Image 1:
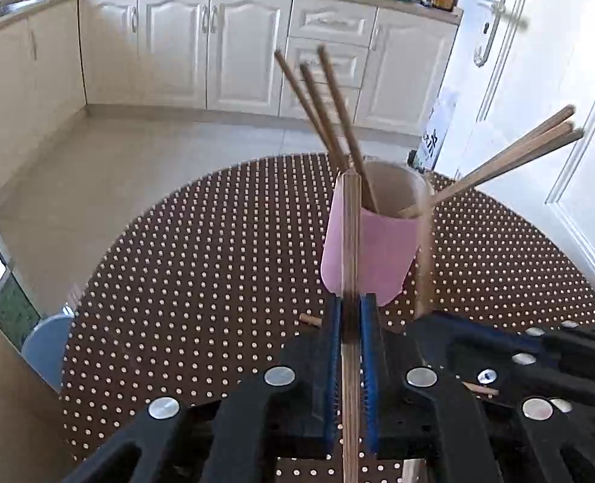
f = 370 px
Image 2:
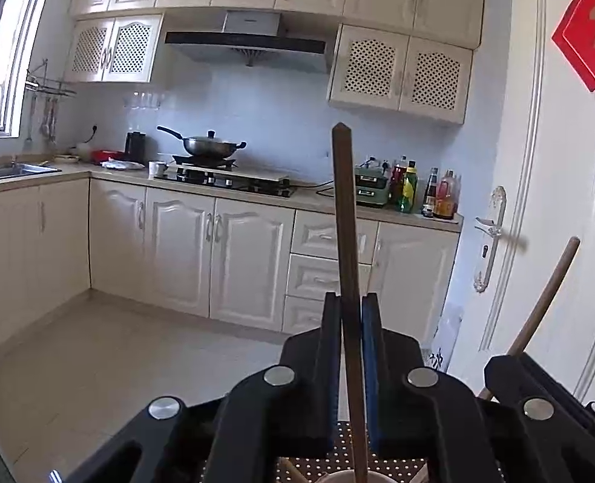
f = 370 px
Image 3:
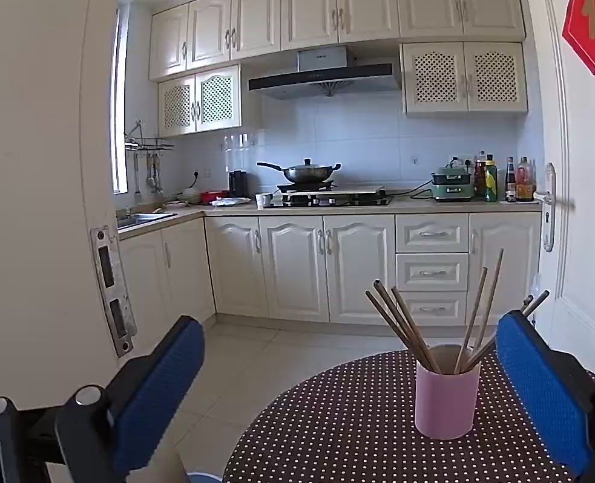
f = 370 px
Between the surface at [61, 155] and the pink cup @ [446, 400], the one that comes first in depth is the surface at [61, 155].
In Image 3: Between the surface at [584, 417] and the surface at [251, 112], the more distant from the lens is the surface at [251, 112].
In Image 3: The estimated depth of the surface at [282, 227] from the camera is 85 inches.
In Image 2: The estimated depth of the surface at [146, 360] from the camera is 62 inches.
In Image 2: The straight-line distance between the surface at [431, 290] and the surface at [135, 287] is 62 inches.
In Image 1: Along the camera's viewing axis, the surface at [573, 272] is 14 inches out.
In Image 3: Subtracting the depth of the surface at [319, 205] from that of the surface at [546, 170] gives -53 inches.
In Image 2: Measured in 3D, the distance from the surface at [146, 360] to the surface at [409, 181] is 61 inches.
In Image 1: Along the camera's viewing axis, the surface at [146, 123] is 72 inches out.
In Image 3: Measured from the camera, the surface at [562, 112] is 28 inches away.
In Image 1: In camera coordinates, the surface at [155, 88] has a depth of 69 inches.
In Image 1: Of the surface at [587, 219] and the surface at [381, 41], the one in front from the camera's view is the surface at [587, 219].
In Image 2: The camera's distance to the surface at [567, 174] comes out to 20 inches.
